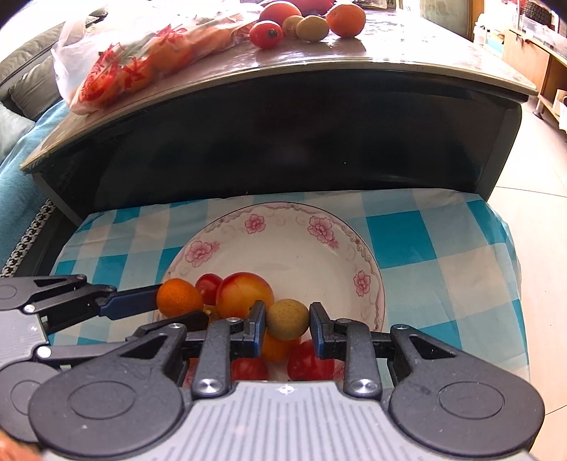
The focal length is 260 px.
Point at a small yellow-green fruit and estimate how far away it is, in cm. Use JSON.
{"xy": [288, 318], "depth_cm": 12.3}
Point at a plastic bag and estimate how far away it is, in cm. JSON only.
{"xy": [117, 67], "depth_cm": 17.1}
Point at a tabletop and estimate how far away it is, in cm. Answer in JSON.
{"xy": [389, 53], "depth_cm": 14.2}
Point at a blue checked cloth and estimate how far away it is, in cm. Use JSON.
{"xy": [425, 248], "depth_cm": 21.1}
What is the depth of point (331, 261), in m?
0.21
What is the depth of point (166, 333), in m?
0.08
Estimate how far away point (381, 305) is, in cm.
16.1
